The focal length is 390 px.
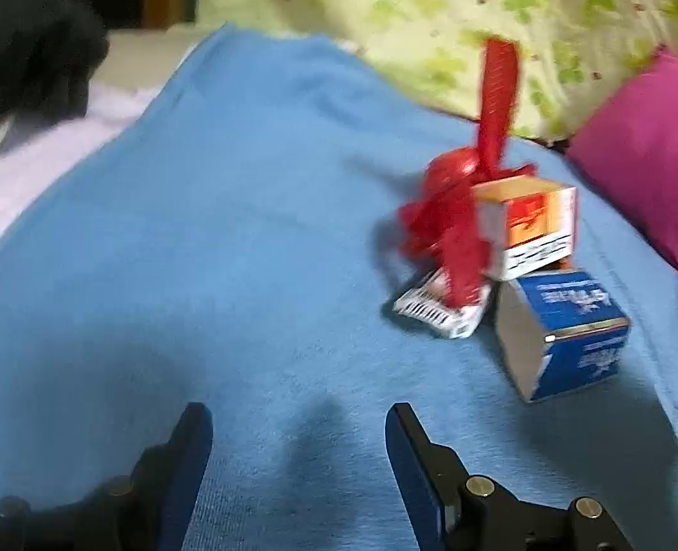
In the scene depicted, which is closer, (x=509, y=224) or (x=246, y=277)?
(x=509, y=224)

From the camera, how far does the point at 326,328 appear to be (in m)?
0.20

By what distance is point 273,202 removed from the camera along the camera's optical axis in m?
0.28

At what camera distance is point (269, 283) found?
0.22 m

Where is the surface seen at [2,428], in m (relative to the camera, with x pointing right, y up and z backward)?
(-0.154, -0.067, -0.118)

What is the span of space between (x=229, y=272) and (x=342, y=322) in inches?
2.79

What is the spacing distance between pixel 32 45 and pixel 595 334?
1.767ft

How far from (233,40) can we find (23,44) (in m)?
0.31

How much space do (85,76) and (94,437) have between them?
0.54m

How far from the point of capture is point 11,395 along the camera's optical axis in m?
0.13

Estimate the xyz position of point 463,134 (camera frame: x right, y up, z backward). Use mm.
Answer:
(189, 212, -537)

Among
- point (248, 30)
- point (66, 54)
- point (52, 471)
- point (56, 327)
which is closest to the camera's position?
point (52, 471)

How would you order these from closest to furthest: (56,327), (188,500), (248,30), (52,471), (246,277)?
(188,500) < (52,471) < (56,327) < (246,277) < (248,30)

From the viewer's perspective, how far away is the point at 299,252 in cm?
24.4

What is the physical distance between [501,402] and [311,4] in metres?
0.84

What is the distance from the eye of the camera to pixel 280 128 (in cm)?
40.3

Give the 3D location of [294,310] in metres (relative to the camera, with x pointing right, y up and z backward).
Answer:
(-0.024, -0.018, -0.207)

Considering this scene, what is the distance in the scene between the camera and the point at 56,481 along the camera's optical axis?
11.2 centimetres

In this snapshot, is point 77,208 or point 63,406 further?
point 77,208

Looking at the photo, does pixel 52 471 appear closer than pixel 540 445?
Yes

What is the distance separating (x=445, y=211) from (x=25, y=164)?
1.341ft

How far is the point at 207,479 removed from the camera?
132 millimetres

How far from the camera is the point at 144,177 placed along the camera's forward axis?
28.2cm
